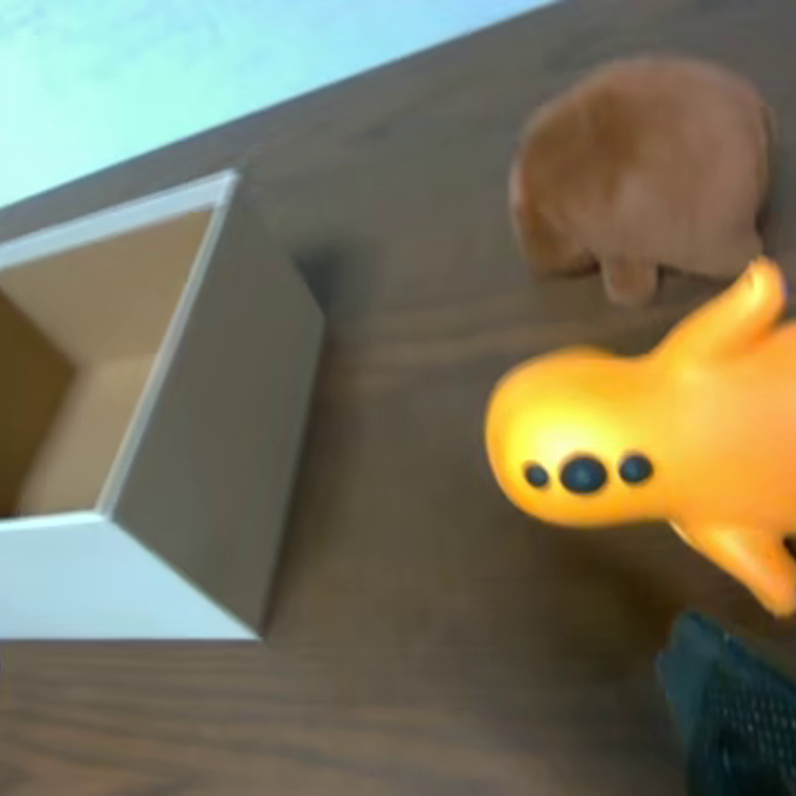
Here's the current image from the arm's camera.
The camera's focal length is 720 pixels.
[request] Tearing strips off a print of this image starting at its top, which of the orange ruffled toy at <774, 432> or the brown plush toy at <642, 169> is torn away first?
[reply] the brown plush toy
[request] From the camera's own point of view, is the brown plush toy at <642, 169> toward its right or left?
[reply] right
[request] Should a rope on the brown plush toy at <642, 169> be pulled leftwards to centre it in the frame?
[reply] yes
